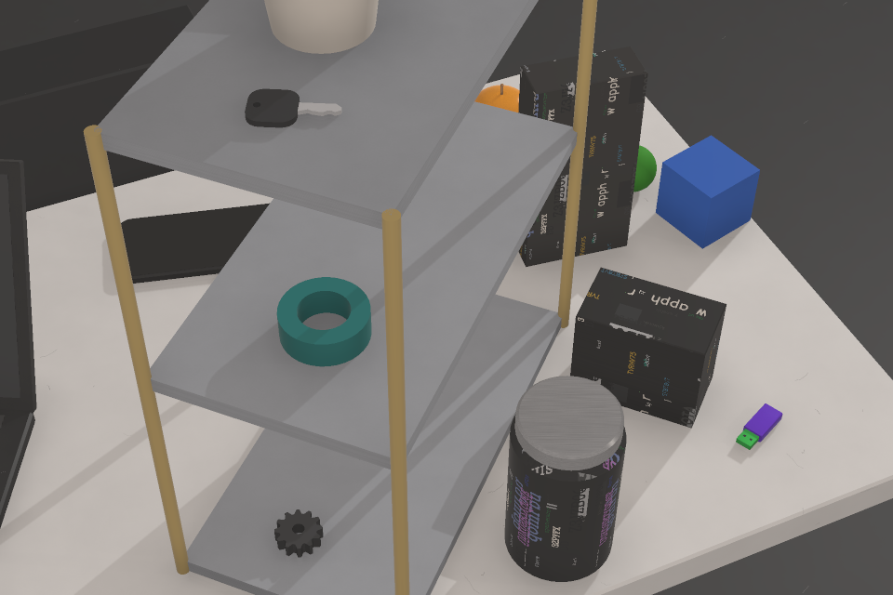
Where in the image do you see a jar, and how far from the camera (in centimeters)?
[564, 478], 94.1 centimeters

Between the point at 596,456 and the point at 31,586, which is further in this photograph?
the point at 31,586

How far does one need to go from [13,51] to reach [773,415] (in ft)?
5.638

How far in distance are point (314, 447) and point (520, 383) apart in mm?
160

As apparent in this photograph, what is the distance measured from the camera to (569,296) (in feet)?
3.822

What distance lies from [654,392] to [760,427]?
81 millimetres

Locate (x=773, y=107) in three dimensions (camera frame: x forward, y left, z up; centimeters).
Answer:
(276.2, -58.8, 34.2)

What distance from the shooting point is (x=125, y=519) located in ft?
3.478

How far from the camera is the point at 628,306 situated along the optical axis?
1093mm

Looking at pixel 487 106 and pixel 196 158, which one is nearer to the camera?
pixel 196 158

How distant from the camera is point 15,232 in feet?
3.514

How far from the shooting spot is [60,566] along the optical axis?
103.3 cm

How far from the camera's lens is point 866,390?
3.756 ft

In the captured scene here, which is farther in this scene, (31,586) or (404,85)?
(31,586)

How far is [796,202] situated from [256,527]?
173.1cm

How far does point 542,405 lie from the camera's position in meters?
0.957

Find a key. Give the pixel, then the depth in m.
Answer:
(282, 108), 0.768 m

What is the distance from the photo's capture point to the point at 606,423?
3.107 feet

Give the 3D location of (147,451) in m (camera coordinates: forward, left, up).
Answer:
(1.102, 0.215, -0.110)
